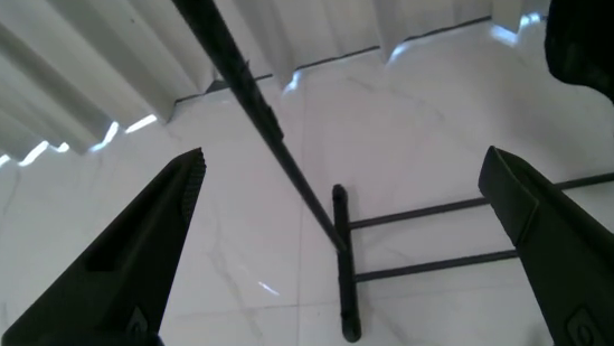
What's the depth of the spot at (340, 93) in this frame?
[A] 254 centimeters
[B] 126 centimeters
B
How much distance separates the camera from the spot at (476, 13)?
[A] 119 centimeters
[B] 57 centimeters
A
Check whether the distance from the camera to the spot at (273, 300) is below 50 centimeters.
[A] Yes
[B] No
B
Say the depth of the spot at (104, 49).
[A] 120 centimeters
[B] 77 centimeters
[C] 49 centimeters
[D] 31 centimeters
A
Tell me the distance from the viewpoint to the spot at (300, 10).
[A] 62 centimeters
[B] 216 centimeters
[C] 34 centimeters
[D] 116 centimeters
D
